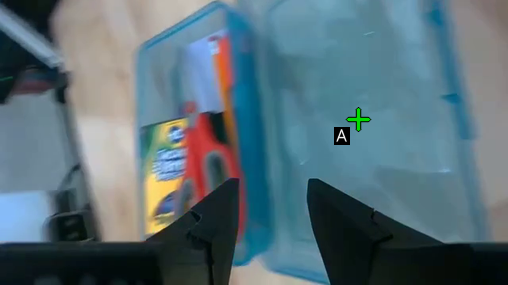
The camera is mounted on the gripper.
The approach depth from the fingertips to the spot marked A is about 3 inches.
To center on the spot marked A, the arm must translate right.
